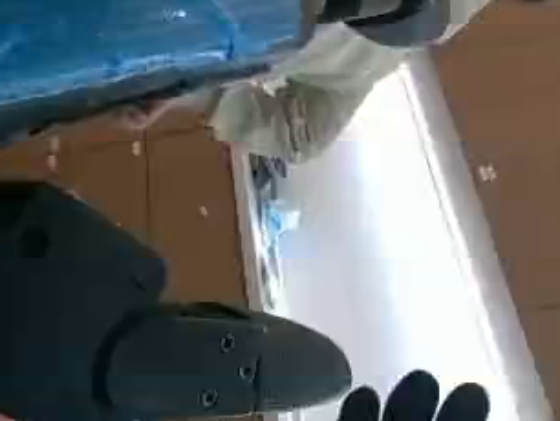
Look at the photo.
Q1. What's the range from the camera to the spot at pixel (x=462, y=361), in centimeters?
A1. I'd estimate 189.8cm.

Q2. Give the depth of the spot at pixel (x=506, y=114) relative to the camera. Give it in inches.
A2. The depth is 81.6in.

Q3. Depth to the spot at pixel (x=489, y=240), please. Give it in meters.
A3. Looks like 1.943m.

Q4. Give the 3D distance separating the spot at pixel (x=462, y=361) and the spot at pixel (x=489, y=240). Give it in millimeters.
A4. My estimate is 336mm.

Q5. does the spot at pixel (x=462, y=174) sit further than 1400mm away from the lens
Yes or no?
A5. yes

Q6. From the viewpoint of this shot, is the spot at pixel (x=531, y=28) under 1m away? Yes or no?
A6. no

